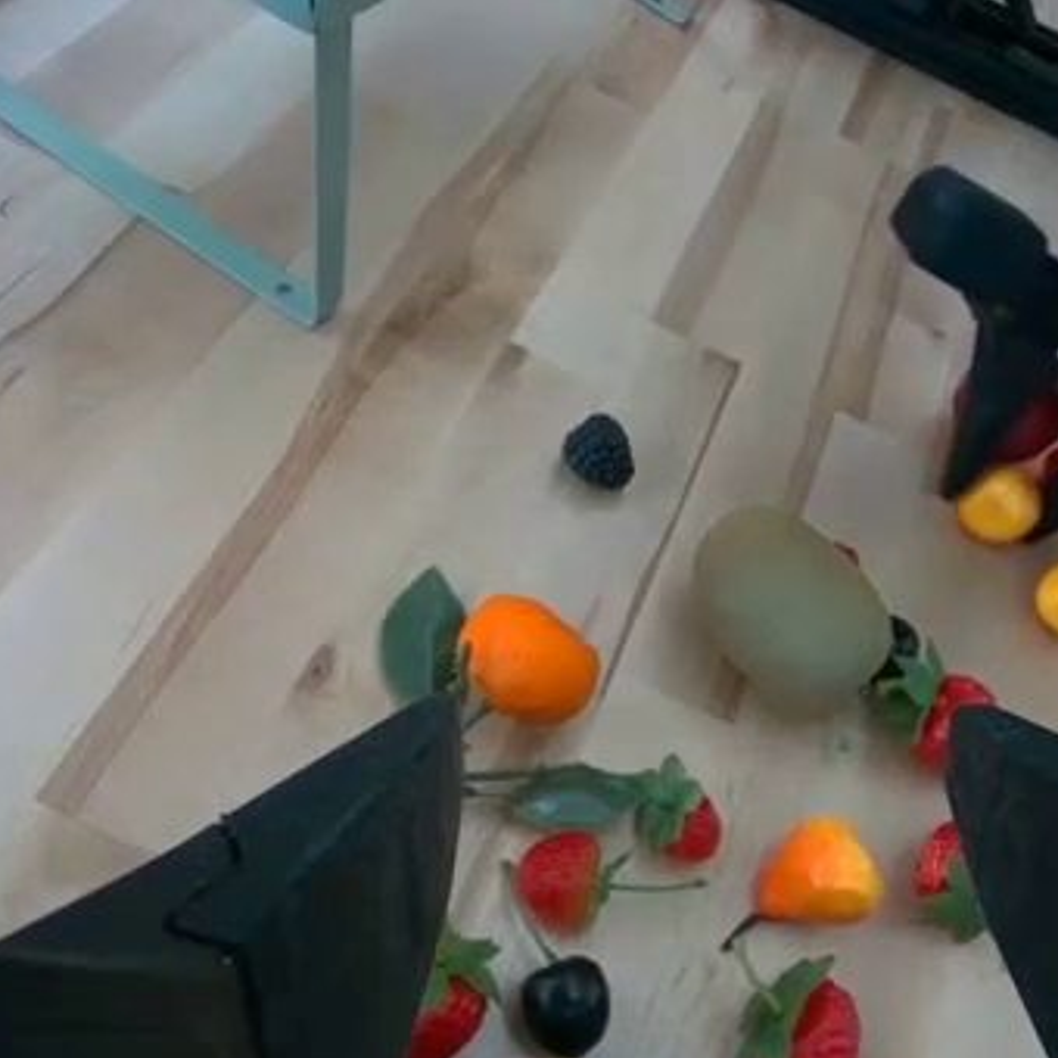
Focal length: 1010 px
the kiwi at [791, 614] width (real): 71 mm
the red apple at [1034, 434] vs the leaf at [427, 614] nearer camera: the leaf
